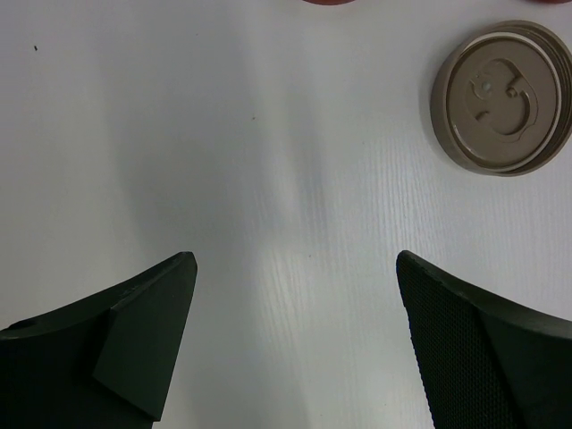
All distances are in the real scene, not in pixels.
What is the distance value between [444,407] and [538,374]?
0.161ft

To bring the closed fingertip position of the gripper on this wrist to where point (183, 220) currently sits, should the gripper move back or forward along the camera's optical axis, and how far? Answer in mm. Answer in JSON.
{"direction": "forward", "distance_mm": 106}

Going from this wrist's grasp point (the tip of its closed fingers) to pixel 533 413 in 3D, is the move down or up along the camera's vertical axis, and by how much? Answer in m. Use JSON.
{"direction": "down", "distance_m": 0.019}

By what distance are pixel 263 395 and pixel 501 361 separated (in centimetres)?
24.7

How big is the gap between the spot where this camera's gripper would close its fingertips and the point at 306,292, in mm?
133

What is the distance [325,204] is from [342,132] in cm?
5.6

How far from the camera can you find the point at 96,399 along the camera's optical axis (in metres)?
0.079

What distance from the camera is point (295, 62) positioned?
0.253 m

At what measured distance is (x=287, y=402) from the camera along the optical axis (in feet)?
0.931

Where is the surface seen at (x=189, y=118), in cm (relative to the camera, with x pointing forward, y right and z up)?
(24.7, -7.2, 6.9)

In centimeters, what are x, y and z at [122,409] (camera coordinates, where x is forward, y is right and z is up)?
(9.0, -4.4, -5.1)

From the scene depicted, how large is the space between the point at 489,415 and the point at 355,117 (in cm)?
22.1

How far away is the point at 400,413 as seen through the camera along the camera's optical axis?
301mm

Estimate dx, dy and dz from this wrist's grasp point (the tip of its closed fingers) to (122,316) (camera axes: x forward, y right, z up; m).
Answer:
(-0.060, -0.044, -0.007)

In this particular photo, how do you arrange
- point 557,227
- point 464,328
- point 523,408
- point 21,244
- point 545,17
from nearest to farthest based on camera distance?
1. point 523,408
2. point 464,328
3. point 21,244
4. point 545,17
5. point 557,227

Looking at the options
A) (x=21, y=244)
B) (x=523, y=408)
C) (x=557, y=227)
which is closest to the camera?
(x=523, y=408)

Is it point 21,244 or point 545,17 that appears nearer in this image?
point 21,244

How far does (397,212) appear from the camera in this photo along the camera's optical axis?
10.94 inches

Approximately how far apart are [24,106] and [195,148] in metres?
0.114

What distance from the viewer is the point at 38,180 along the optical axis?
23.8 cm

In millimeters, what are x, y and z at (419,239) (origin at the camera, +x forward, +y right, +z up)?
(283, 105, -19)

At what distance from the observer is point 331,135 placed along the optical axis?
0.263m

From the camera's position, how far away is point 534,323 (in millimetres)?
72

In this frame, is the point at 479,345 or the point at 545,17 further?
the point at 545,17

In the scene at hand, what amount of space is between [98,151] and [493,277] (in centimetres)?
32.8

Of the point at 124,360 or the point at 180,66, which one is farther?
the point at 180,66

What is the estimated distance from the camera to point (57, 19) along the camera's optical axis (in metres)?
0.228
